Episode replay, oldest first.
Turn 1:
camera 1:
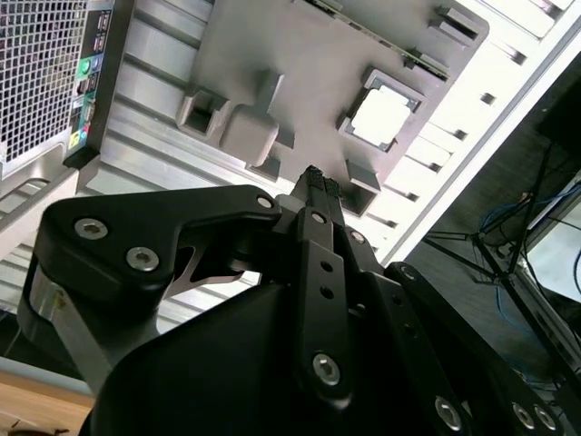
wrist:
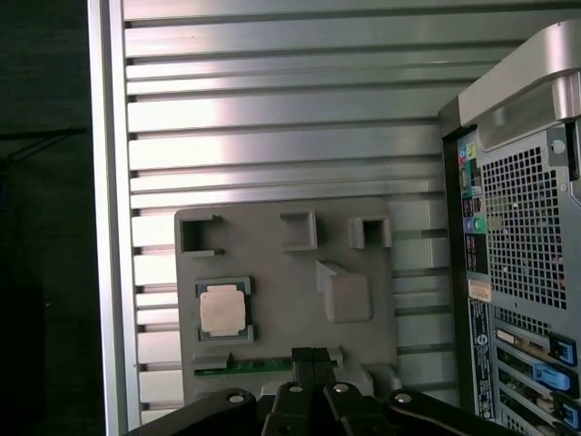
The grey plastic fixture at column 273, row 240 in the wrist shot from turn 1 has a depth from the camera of 14.4 inches.
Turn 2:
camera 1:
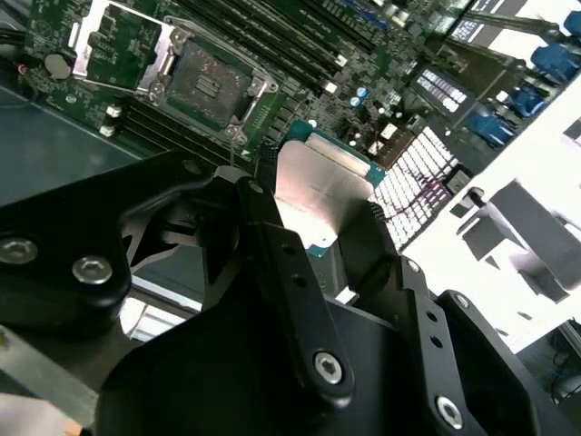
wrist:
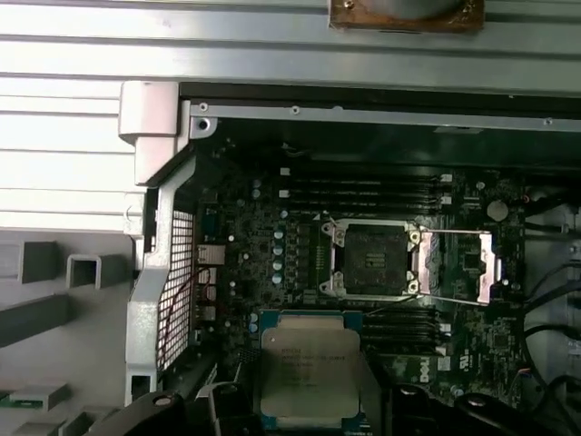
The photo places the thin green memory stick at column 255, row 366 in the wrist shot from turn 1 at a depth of 13.6 inches.
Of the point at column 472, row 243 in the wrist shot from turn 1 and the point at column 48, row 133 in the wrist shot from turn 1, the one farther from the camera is the point at column 48, row 133 in the wrist shot from turn 1.
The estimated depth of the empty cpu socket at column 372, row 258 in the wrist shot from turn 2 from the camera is 13.3 inches.
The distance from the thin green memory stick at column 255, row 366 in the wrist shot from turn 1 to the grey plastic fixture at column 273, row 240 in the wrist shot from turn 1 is 4.9 inches.
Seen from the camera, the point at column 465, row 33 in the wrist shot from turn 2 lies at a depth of 14.6 inches.
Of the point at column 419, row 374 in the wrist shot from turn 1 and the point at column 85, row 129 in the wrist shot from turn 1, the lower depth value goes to the point at column 419, row 374 in the wrist shot from turn 1.
